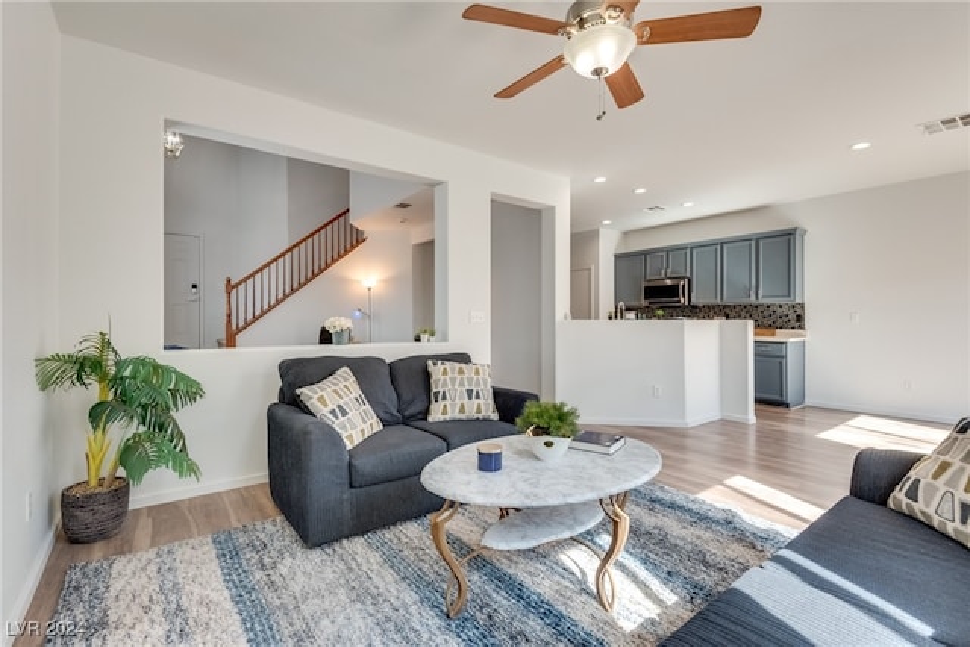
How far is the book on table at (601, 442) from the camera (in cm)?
221.7
